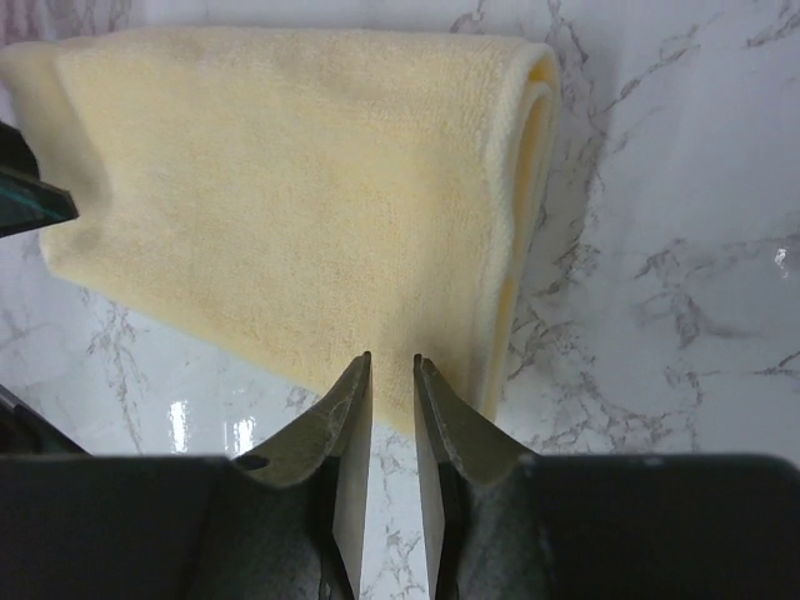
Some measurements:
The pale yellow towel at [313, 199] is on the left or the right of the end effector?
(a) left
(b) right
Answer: (a) left
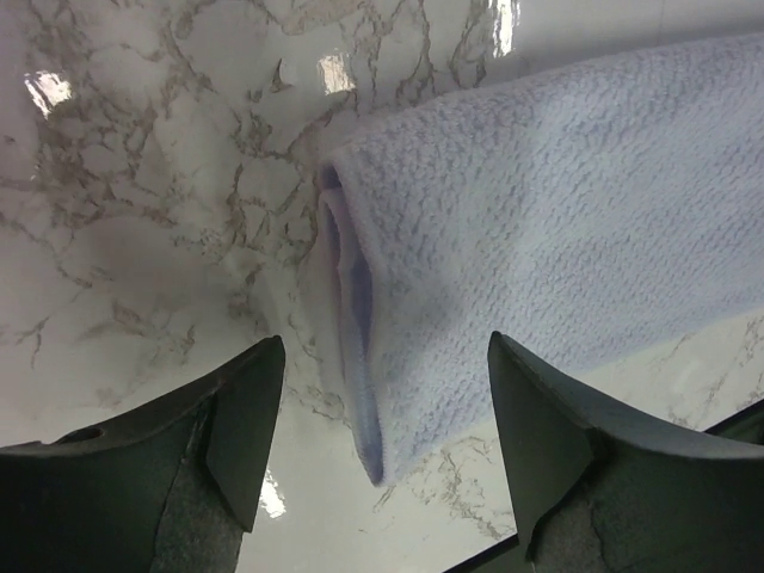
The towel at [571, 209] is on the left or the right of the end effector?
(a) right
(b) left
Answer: (a) right
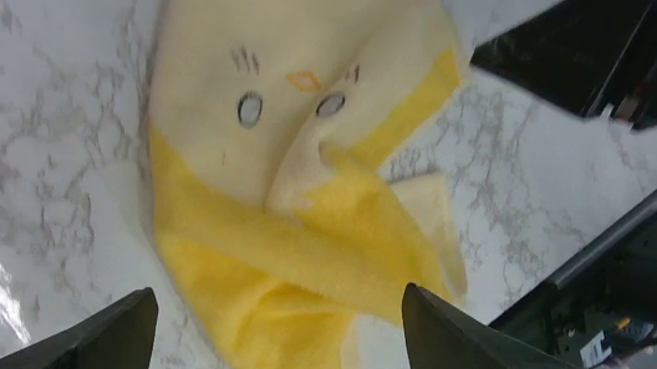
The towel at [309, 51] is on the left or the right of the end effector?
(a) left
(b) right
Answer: (b) right
